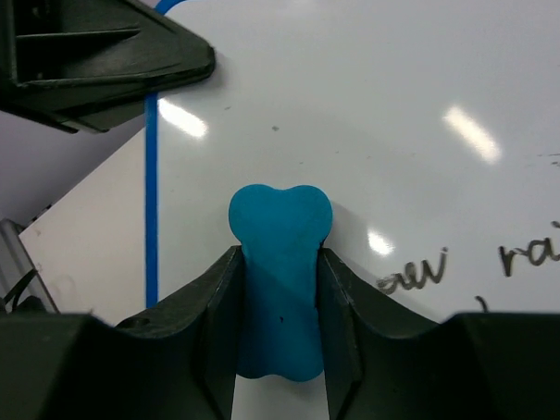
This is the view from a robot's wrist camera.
**So which is further, pixel <171, 329> or pixel <37, 81>?**
The more distant is pixel <37, 81>.

**What's the depth of the small blue eraser located at <279, 252> in this frame, in m?**
The camera is 0.132m from the small blue eraser located at <279, 252>.

**what is distance of pixel <428, 130> to the camera
Use m.**
It's about 0.140m away.

**What distance separates pixel <386, 7> from the camera, in m?**
Pixel <386, 7> sits about 0.143m away.

**Between pixel <169, 357> and pixel <343, 214>, how much farther out is the latter, in m?**
by 0.088m

**What's the distance from my viewpoint to the board located at <357, 105>, in m?**
The camera is 0.146m from the board located at <357, 105>.

**What's the camera's distance to pixel <362, 200>, in m?**
0.142m from the camera.

